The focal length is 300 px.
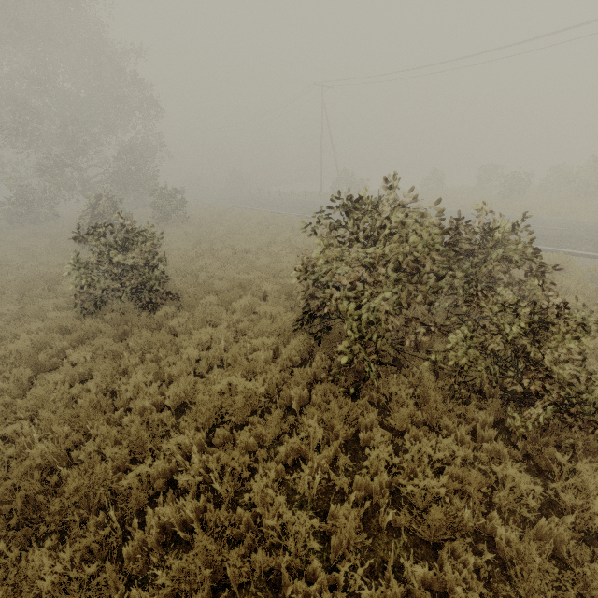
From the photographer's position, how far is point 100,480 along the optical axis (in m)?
3.90

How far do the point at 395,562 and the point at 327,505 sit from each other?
0.96 metres

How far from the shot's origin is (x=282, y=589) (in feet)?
10.6

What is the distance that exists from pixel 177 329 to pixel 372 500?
617 centimetres

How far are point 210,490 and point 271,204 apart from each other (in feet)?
96.1

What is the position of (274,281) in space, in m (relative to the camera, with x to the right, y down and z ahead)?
(-0.88, -0.62, 10.68)

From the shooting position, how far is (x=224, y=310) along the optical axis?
8.78 m

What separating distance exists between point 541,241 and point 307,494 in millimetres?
14821

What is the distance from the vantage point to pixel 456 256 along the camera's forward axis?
6.65m

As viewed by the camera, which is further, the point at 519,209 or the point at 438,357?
the point at 519,209

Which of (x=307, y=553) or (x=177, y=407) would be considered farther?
(x=177, y=407)

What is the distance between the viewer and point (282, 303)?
345 inches

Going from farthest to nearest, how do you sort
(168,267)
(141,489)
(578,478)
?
(168,267), (141,489), (578,478)

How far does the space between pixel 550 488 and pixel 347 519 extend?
2.54 meters

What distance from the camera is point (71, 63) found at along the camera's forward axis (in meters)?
23.4

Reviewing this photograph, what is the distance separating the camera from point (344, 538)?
325 centimetres

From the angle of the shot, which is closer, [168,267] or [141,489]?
[141,489]

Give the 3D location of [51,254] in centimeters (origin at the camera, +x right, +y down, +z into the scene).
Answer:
(-1397, -251, 1691)

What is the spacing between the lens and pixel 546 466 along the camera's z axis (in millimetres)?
4223

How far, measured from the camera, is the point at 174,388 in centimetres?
572

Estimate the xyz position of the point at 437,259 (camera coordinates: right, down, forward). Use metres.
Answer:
(2.44, -0.70, 5.26)

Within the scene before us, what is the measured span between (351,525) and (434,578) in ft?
3.01

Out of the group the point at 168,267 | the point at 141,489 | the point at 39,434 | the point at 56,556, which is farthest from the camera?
the point at 168,267
